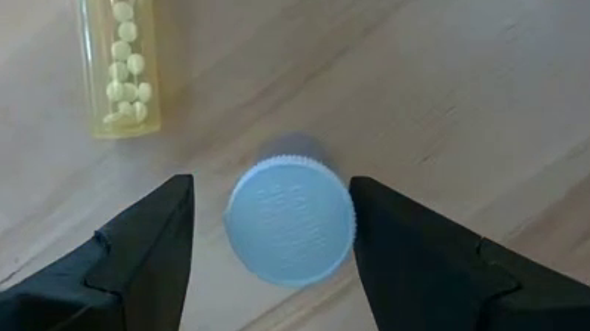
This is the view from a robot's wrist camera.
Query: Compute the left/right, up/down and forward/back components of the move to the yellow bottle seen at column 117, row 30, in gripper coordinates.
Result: Move 0.049 m to the left, 0.028 m up and 0.059 m forward.
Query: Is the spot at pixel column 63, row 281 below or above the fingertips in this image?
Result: In the image, the spot at pixel column 63, row 281 is below the fingertips.
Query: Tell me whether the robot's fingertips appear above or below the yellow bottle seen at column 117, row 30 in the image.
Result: The robot's fingertips appear below the yellow bottle seen at column 117, row 30 in the image.
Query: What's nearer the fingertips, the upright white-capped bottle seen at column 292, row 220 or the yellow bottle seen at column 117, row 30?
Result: The upright white-capped bottle is nearer.
